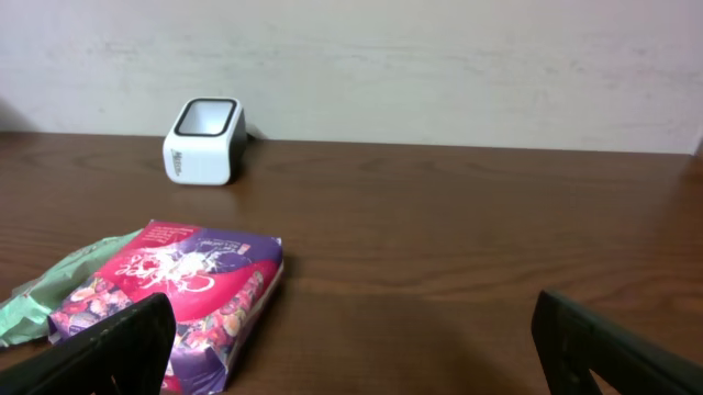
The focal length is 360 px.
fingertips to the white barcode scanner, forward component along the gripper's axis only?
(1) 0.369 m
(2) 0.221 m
1
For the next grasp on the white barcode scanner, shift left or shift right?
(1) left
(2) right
1
